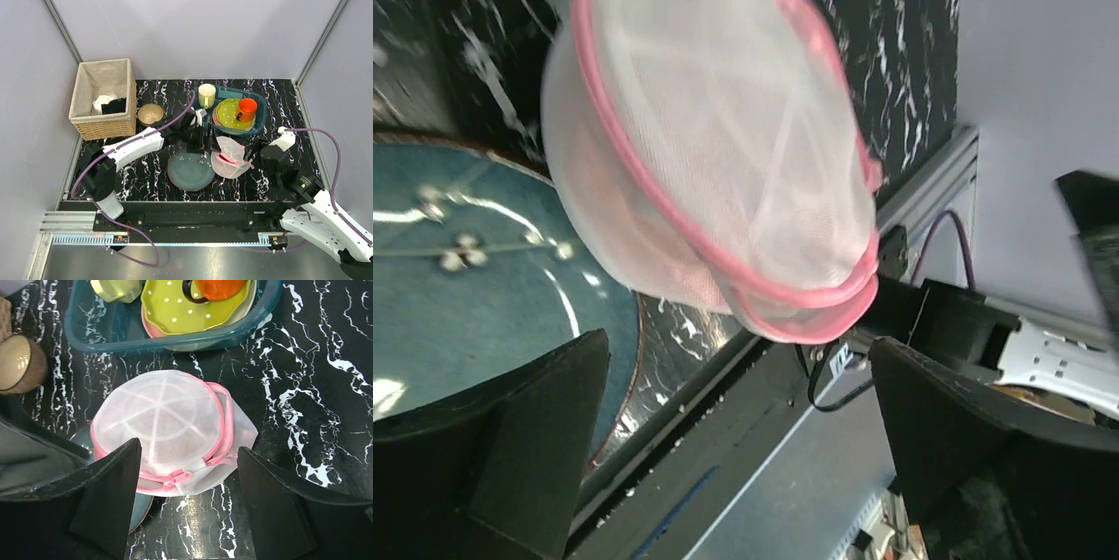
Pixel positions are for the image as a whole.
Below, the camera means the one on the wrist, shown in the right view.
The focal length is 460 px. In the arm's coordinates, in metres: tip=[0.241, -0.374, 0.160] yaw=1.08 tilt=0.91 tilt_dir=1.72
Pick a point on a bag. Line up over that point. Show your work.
Bag: at (723, 164)
Where the gripper would land: (563, 256)
Error right in the image ≈ 0.013 m
Error up in the image ≈ 0.054 m
Image right, in the arm's axes = (cos(yaw), sin(yaw)) = (cos(1.08), sin(1.08)) = (0.471, 0.882)
Image up, in the arm's axes = (-sin(yaw), cos(yaw)) = (-0.882, 0.471)
Move = error right × image right + error up × image up = 0.013 × (0.471, 0.882) + 0.054 × (-0.882, 0.471) = (-0.042, 0.037) m
Target = tip + move = (0.241, -0.374) + (-0.042, 0.037) = (0.199, -0.337) m
Distance to move = √((-0.042)² + 0.037²) = 0.056 m
Lined up before the move (within 0.02 m)? 0.056 ≥ 0.02, so no
